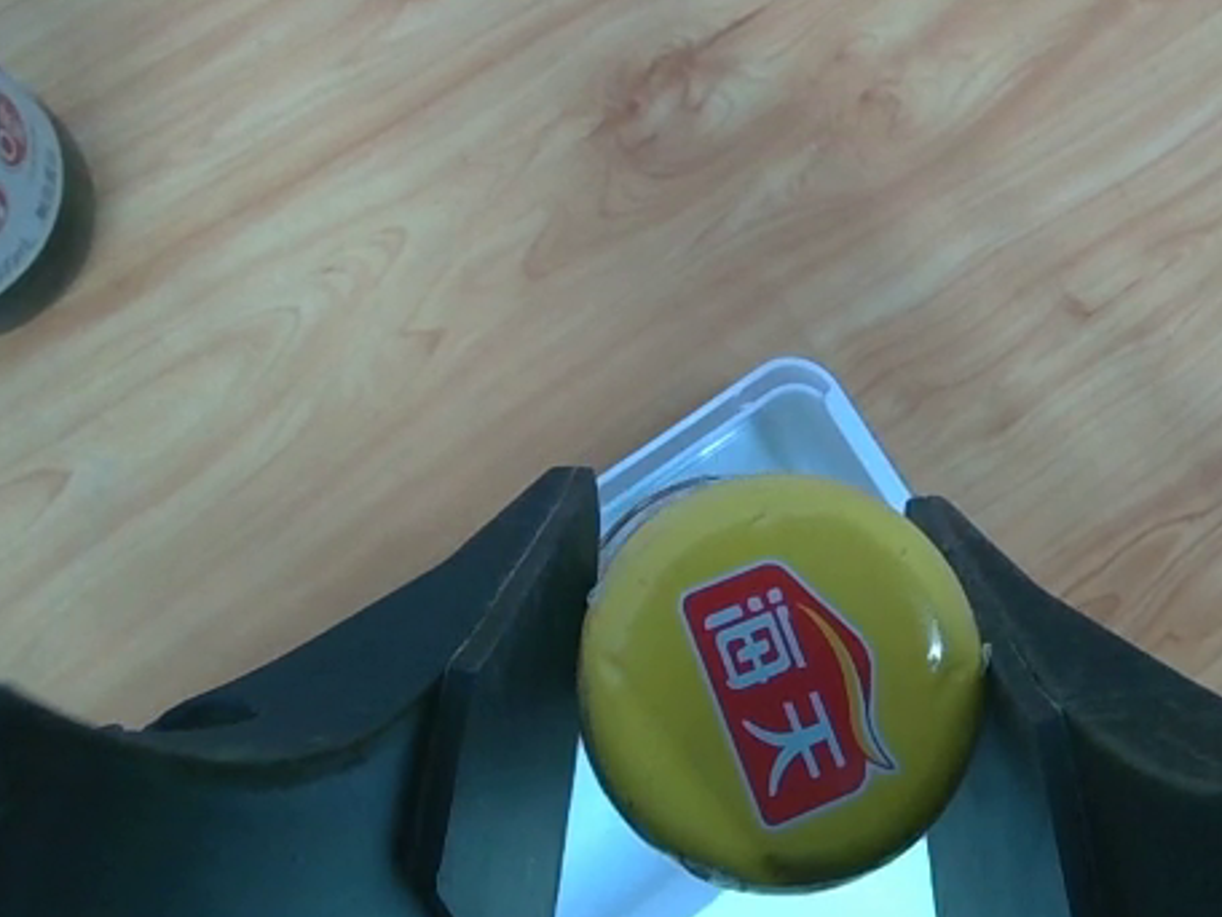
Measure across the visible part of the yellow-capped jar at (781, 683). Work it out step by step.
Actual size ≈ 3.3 cm
Endpoints: (781, 475), (781, 888)
Size in the image = 888 - 475 = 413 px
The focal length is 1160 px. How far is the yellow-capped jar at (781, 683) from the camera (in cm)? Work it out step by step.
Depth = focal length · actual size / size in the image = 1160 · 3.3 / 413 = 9.3 cm
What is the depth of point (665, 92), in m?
0.305
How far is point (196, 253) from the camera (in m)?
0.276
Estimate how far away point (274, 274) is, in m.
0.279
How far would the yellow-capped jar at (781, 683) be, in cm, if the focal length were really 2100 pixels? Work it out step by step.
Depth = focal length · actual size / size in the image = 2100 · 3.3 / 413 = 16.8 cm
